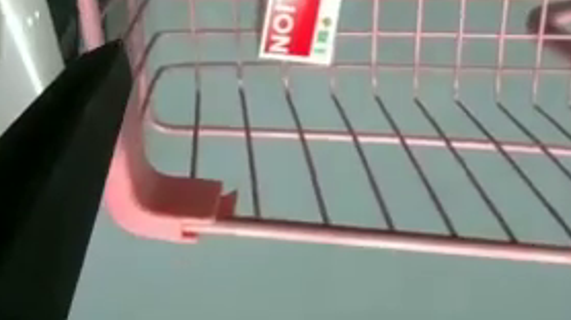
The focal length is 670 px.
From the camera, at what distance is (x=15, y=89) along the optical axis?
0.822 meters

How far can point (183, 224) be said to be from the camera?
0.945 feet

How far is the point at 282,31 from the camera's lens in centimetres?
32.5

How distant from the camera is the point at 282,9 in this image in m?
0.319

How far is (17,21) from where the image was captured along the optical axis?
2.563 ft

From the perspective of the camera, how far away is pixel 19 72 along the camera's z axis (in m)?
0.814
